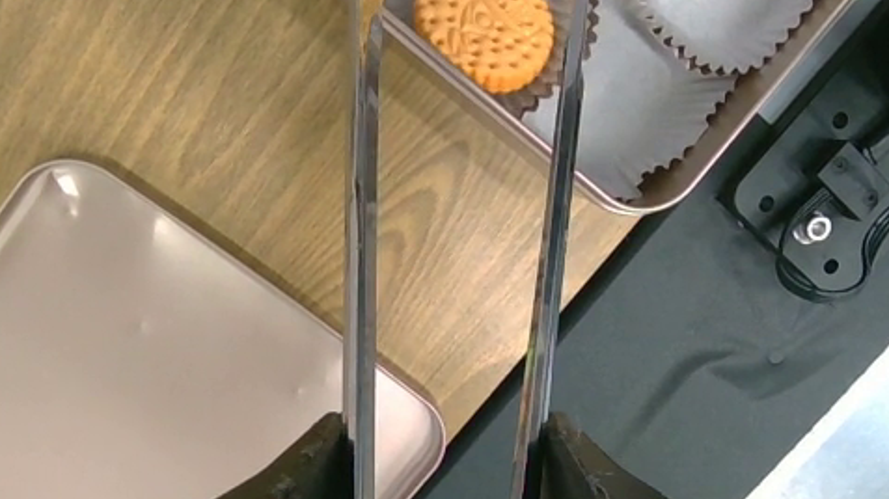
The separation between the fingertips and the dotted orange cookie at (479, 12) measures 15.6cm.
